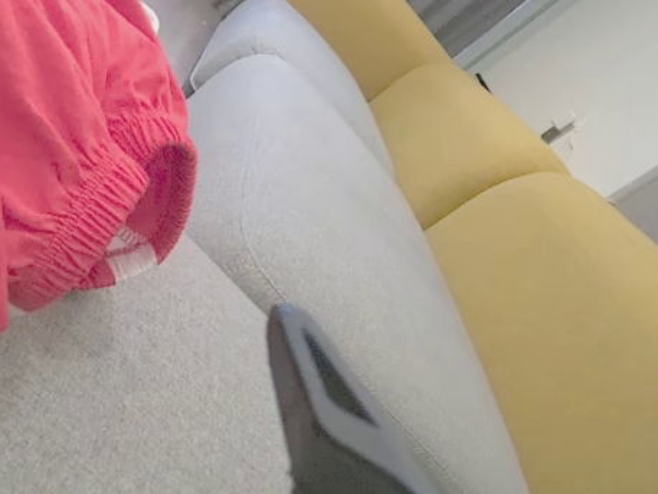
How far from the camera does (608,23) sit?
9.595ft

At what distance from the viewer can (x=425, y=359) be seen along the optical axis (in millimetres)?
835

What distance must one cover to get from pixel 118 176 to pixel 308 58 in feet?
6.047

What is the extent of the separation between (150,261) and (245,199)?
1.569ft

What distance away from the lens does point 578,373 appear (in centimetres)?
115.8

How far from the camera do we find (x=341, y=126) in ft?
4.928

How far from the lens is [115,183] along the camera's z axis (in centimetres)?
20.9

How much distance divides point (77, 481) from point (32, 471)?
1.8 centimetres

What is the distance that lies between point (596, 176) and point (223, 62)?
108.0 centimetres

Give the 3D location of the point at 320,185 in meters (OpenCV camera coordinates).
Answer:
(-0.013, -0.080, 0.953)

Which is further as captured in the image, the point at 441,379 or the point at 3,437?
the point at 441,379

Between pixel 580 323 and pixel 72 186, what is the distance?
1.152 m

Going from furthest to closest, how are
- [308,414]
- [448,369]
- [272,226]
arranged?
[448,369] > [272,226] > [308,414]

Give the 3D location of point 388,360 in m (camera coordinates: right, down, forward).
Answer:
(0.056, 0.115, 0.751)

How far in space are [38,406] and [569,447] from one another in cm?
95.0

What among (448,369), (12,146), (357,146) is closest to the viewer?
(12,146)

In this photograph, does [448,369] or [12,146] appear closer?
[12,146]

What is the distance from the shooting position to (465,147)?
2.037m

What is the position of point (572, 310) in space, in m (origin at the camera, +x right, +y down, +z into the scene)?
(0.380, 0.105, 1.283)

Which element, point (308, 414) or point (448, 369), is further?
point (448, 369)

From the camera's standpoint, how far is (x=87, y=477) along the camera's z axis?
0.726ft

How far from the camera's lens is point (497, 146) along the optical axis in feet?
6.431

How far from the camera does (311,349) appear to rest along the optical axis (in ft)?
0.330
